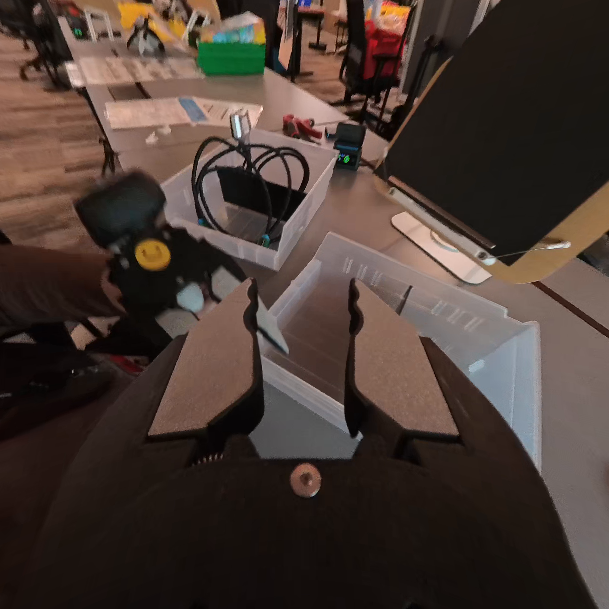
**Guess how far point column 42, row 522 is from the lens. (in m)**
0.228

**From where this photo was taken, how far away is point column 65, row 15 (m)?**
1.525

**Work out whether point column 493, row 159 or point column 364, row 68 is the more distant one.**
point column 364, row 68

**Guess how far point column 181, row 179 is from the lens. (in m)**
0.423

